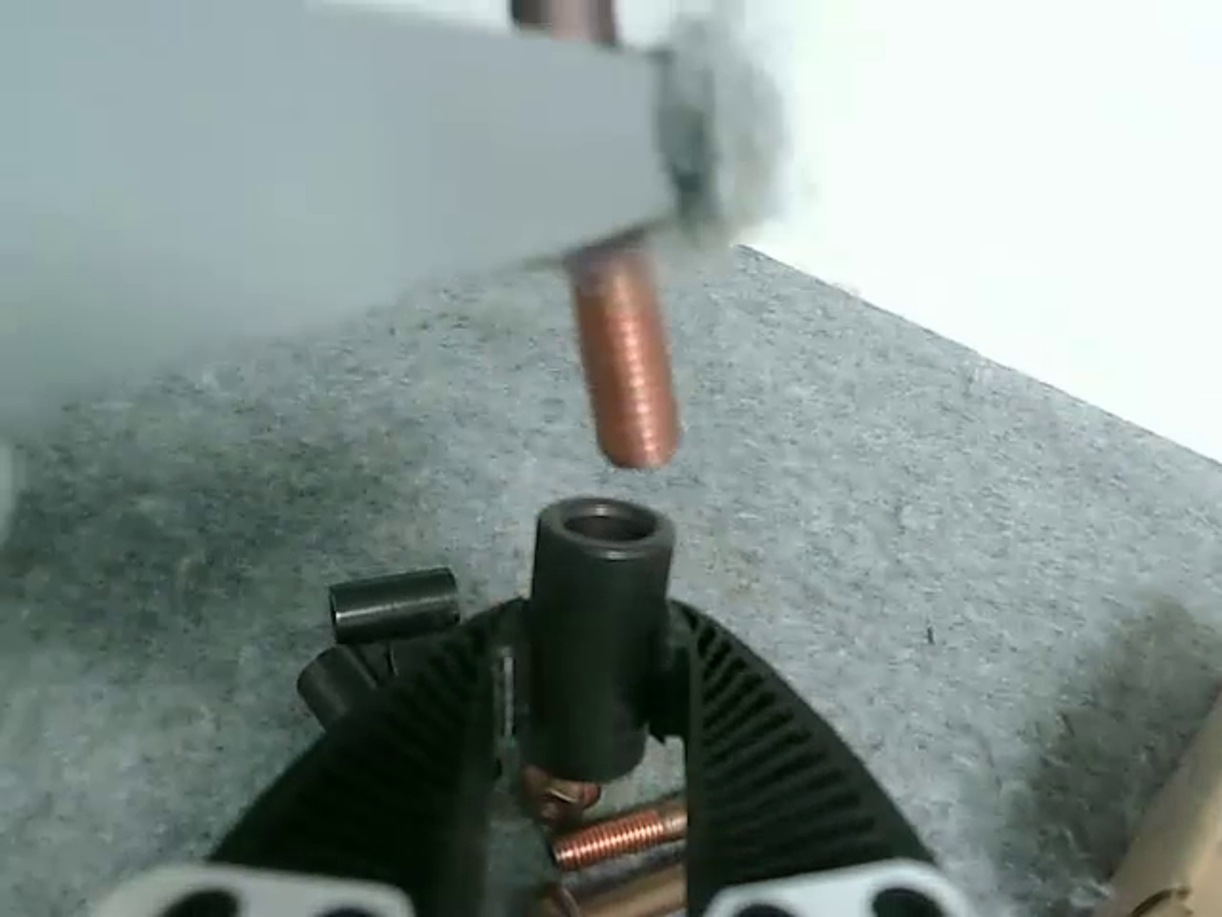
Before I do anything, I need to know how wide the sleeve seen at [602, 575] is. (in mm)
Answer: 19 mm
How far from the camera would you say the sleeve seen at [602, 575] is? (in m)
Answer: 0.113 m
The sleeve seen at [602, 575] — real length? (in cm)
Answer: 4.1 cm
